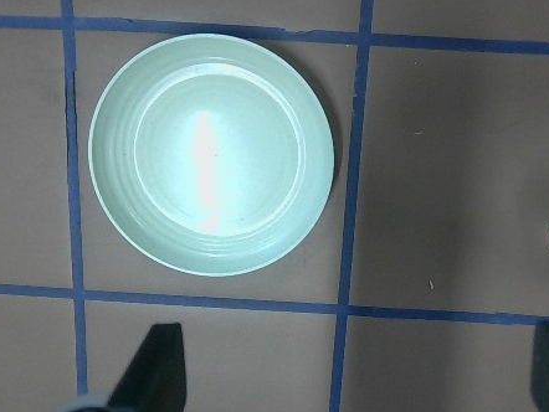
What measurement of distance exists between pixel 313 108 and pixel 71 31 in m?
0.210

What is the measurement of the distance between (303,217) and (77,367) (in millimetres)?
253

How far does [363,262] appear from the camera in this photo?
1.646 ft

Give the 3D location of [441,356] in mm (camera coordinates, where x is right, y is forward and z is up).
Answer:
(151, 513, -136)

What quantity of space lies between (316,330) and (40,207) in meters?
0.266

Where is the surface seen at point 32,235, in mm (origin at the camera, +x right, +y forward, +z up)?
(-212, 522, -26)

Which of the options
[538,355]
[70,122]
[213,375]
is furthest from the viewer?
[213,375]

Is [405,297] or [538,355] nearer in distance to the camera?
[538,355]

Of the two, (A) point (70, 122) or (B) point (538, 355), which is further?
(A) point (70, 122)

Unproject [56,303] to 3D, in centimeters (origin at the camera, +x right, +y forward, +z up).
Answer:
(-19.6, 53.3, -8.8)

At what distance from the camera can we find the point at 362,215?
0.494m

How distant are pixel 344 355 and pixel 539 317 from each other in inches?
6.95

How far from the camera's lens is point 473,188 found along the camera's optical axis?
0.481 meters

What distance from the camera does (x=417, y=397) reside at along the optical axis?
1.711ft

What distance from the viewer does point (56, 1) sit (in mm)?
480

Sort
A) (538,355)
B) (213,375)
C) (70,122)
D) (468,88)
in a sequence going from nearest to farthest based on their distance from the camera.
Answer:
(538,355), (468,88), (70,122), (213,375)

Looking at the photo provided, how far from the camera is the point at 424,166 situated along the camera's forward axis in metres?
0.481

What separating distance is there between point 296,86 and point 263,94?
0.092 ft

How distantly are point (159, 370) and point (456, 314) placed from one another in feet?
1.400

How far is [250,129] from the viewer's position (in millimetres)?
484

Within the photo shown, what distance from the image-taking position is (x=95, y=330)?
53.5 centimetres

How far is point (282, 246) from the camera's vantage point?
0.496 meters

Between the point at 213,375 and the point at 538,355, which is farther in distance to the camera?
the point at 213,375
